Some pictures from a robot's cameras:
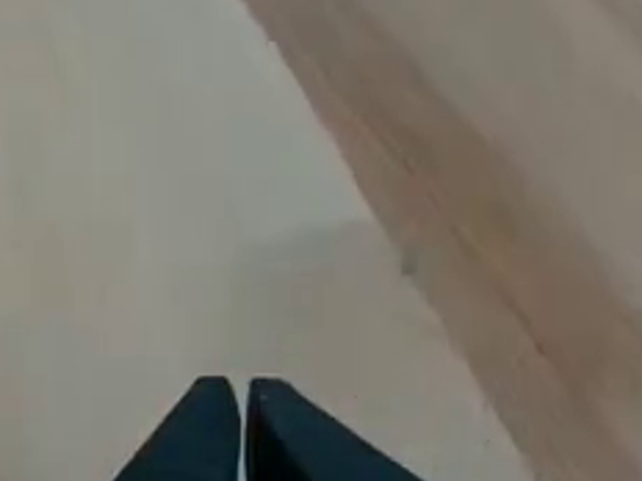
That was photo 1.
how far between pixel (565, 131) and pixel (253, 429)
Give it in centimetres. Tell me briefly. Estimated: 13.4cm.
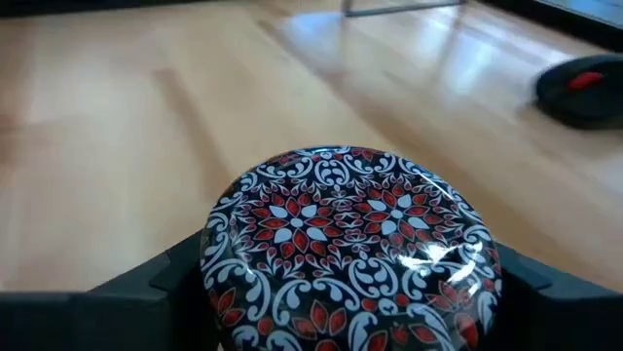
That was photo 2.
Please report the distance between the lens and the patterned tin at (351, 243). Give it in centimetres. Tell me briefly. 6.6cm, roughly.
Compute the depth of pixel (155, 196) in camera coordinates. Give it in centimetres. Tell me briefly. About 14.7cm from the camera.
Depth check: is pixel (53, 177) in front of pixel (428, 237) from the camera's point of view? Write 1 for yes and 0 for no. 0
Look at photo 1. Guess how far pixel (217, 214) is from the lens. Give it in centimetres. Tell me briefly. Somewhere near 17.4cm.
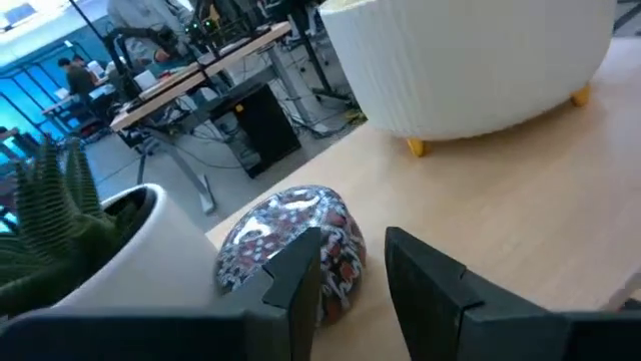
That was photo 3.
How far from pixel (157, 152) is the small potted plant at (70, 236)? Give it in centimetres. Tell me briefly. Estimated: 454.7cm.
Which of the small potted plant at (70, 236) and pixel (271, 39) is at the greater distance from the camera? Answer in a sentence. That would be pixel (271, 39).
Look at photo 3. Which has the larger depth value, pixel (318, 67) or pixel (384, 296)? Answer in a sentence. Pixel (318, 67), it's more distant.
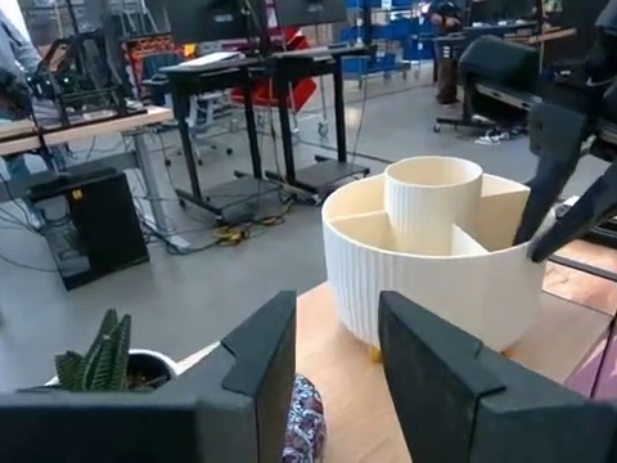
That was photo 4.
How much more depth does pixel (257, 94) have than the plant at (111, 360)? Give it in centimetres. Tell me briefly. Around 309.7cm, I think.
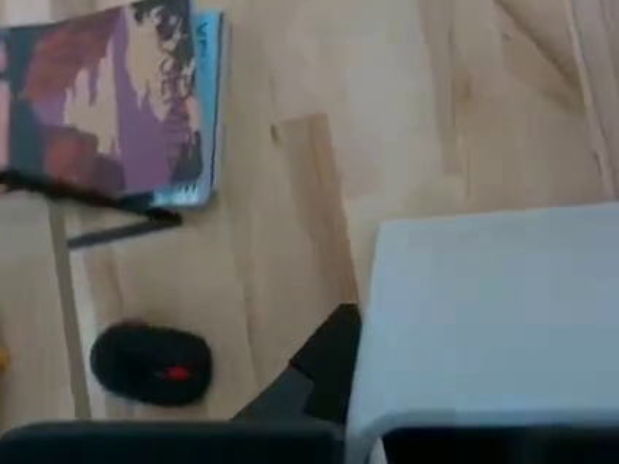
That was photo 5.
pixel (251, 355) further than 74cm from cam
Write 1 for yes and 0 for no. 0
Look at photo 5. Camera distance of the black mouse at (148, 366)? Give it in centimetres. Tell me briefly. Approximately 36.1cm.
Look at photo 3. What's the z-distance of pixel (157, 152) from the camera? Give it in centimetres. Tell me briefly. Estimated at 414.3cm.
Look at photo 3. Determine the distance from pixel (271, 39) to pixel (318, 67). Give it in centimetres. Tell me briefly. Straight line: 76.3cm.
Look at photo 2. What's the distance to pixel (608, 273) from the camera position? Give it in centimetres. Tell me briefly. Looks like 13.6cm.
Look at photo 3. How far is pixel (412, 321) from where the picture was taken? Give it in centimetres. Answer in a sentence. The camera is 8.2cm from pixel (412, 321).
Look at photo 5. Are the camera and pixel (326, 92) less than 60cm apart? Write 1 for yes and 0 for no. 1
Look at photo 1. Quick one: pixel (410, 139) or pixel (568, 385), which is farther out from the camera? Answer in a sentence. It's pixel (410, 139).
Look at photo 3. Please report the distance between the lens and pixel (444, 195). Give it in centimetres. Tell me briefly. About 17.0cm.
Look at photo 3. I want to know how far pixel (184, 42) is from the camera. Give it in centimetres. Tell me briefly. Looks like 219.1cm.
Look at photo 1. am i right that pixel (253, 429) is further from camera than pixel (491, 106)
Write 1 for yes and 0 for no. 0
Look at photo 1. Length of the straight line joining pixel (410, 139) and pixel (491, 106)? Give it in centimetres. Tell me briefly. About 2.2cm.
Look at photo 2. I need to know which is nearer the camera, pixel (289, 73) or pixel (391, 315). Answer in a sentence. Pretty sure it's pixel (391, 315).
